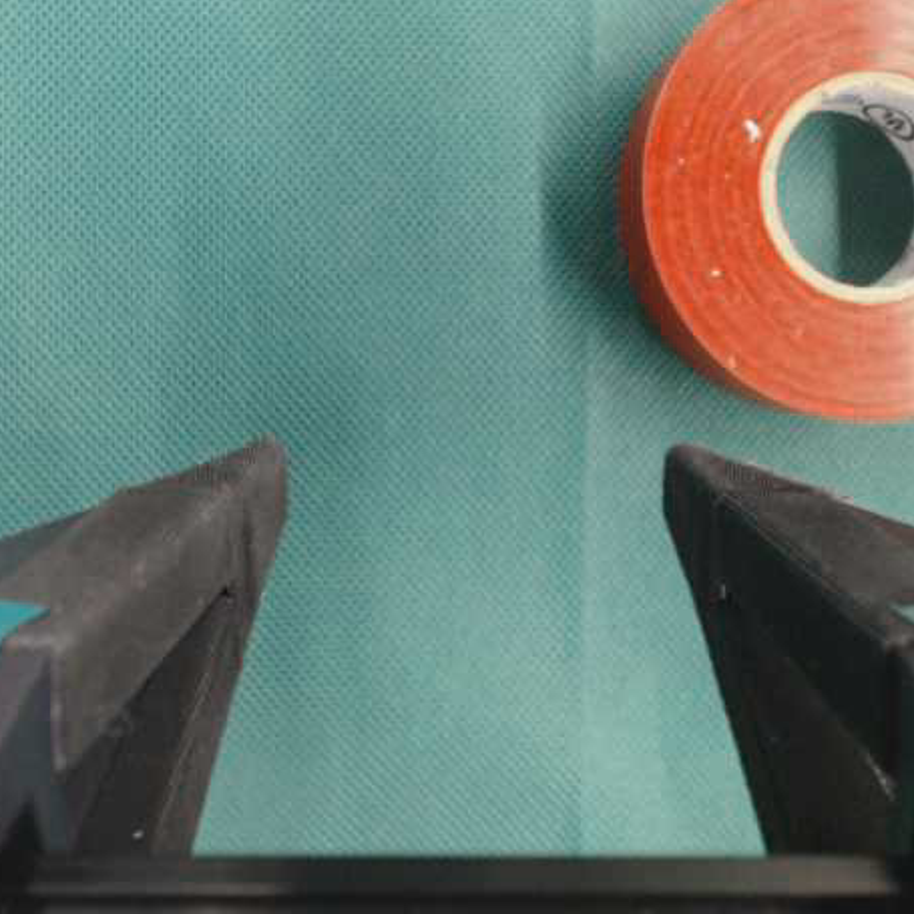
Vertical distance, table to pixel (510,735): 0 inches
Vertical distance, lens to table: 8 inches
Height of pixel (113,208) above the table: 0 inches
